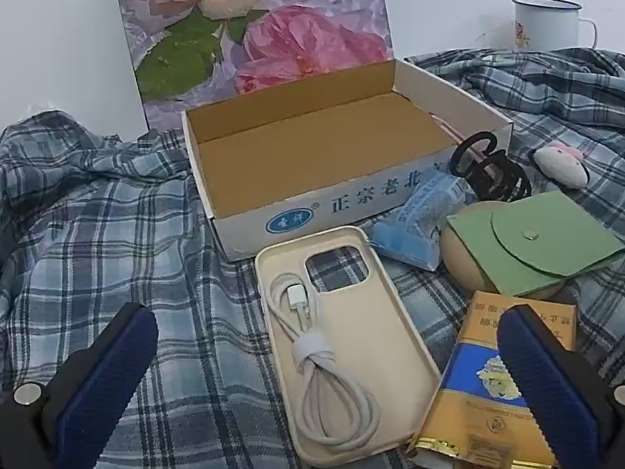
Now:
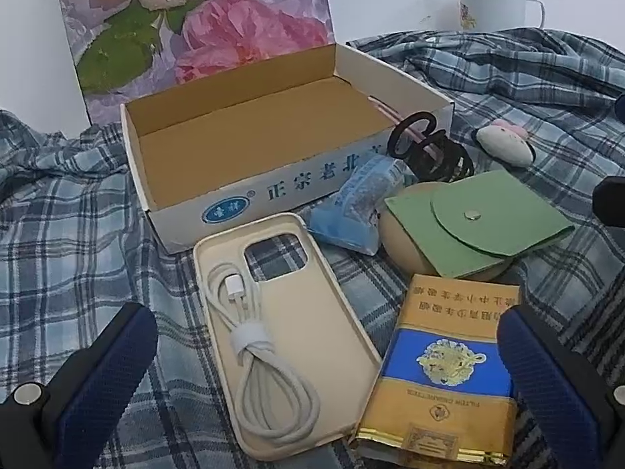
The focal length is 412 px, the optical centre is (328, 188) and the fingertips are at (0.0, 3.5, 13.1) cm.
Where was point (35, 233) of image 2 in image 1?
[91, 233]
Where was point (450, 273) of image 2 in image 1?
[509, 291]
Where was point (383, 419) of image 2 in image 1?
[442, 429]
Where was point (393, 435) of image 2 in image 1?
[451, 445]
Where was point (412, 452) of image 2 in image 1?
[468, 462]
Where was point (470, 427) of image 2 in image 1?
[525, 439]
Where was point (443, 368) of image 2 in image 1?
[501, 382]
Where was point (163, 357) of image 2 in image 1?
[222, 362]
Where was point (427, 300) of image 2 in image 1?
[488, 316]
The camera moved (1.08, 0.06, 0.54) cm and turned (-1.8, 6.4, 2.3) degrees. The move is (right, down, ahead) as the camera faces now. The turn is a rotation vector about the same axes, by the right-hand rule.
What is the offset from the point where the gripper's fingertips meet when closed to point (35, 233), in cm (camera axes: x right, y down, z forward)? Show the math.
Match in image 1: (91, 233)
Lens distortion: too large to triangulate
Depth by eye ~ 26.2 cm
Right of the camera ~ -23.1 cm
Down from the camera ~ 3.5 cm
From the fingertips = (right, down, depth) - fingertips = (-23.1, 3.5, 26.2) - (0.0, 3.5, 13.1) = (-23.1, 0.0, 13.1) cm
Between the fingers? no
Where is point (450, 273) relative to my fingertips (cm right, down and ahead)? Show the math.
Match in image 1: (509, 291)
Lens distortion: too large to triangulate
Depth by eye ~ 18.6 cm
Right of the camera ~ 5.8 cm
Down from the camera ~ 4.0 cm
From the fingertips = (right, down, depth) - fingertips = (5.8, 4.0, 18.6) - (0.0, 3.5, 13.1) = (5.8, 0.5, 5.5) cm
Between the fingers? no
